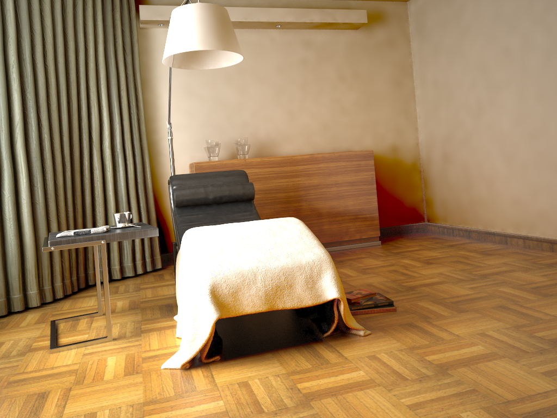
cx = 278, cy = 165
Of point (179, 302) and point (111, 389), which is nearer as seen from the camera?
point (111, 389)

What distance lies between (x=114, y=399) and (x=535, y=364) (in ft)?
4.93

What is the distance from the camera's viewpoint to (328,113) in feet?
16.0

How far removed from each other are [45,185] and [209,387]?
2148 mm

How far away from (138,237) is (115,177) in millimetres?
1581

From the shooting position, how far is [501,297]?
2538mm

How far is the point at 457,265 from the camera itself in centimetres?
338

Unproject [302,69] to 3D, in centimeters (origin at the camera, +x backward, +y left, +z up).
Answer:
(-481, -24, 96)

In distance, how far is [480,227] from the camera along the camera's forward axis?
4342 mm

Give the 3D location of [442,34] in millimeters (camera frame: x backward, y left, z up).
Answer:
(-4657, -1590, 1271)

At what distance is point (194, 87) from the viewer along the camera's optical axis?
450cm

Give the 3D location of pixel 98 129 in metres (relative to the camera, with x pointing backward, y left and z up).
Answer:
(-3.74, 1.40, 0.28)

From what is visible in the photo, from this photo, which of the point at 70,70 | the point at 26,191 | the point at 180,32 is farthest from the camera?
the point at 70,70

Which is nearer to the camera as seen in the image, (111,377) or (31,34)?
(111,377)

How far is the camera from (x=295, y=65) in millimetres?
4791

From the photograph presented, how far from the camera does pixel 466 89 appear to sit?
4384 millimetres

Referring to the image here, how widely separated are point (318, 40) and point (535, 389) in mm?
3906

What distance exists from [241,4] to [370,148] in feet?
6.38

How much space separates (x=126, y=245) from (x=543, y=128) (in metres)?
3.35

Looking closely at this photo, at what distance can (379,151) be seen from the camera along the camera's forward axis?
5.02 metres

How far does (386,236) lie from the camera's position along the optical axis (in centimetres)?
500

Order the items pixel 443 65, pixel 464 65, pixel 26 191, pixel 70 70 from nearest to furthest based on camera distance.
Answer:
pixel 26 191 < pixel 70 70 < pixel 464 65 < pixel 443 65

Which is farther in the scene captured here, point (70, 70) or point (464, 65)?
point (464, 65)
